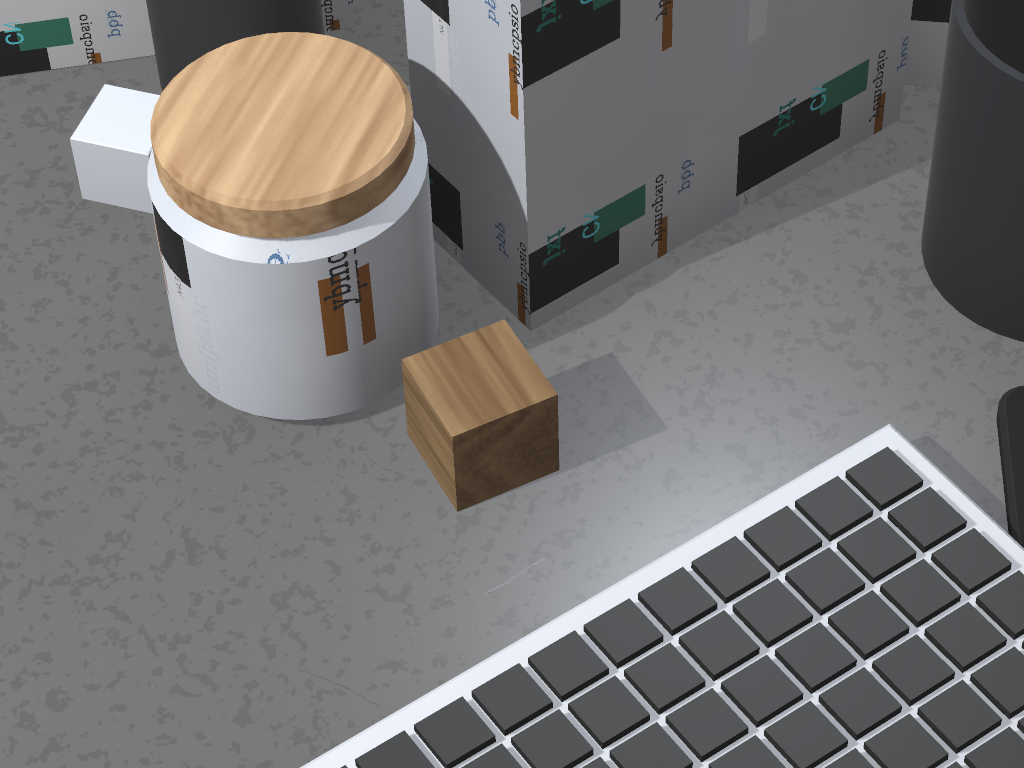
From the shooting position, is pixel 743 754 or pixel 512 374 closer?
pixel 743 754

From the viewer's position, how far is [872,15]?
0.832 metres

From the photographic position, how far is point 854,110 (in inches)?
33.85

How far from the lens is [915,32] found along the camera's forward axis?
87.5cm

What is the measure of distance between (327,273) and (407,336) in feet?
0.164

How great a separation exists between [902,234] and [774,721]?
208 mm

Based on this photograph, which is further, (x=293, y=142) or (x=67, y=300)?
(x=67, y=300)

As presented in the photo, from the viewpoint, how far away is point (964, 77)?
2.501 ft

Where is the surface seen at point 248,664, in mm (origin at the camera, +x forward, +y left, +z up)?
(737, 75, -80)

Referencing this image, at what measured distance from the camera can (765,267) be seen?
837mm

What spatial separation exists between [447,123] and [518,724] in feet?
0.651

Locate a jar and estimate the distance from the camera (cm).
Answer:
[294, 224], 73.3 cm

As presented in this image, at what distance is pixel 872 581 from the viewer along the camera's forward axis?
73.2cm

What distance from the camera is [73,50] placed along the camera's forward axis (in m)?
0.906

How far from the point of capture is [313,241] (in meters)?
0.740

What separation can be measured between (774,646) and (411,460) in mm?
133

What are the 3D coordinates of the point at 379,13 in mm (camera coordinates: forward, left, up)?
(927, 48, 133)

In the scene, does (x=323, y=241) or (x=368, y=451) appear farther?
(x=368, y=451)
